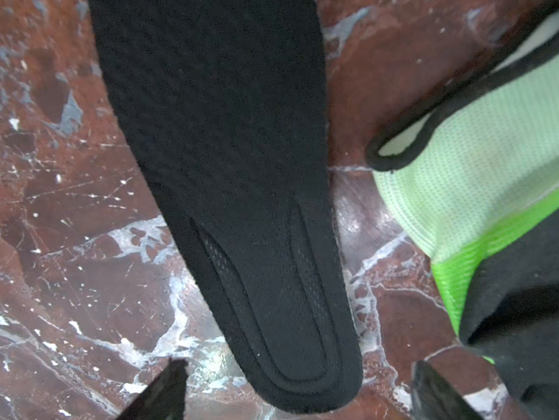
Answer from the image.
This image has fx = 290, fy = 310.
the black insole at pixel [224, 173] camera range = 4 in
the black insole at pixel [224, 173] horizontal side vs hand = Left
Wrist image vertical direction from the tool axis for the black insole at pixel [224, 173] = Up
